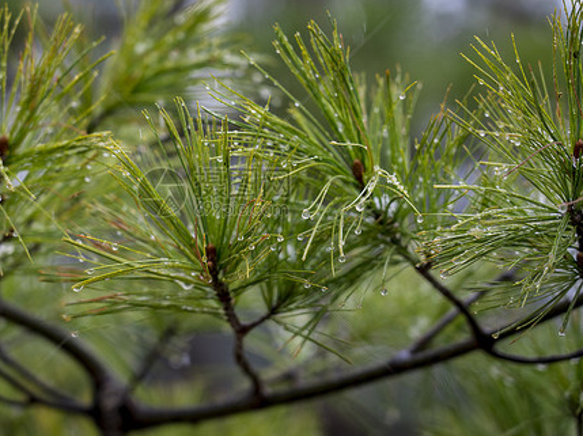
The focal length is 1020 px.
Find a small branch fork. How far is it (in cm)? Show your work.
Location: (233, 321)
Edges: (207, 246), (260, 397)
Span in pixels = sqrt((260 - 207)^2 + (397 - 246)^2) = 160 px
Physical span: about 9.0 cm
Depth = focal length * physical span / span in pixels = 1020 * 9.0 / 160 = 57.4 cm
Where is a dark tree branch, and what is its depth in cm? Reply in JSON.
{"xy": [334, 383], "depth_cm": 65.2}
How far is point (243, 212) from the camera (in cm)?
54.0
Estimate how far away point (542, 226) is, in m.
0.53
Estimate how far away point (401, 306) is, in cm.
83.2
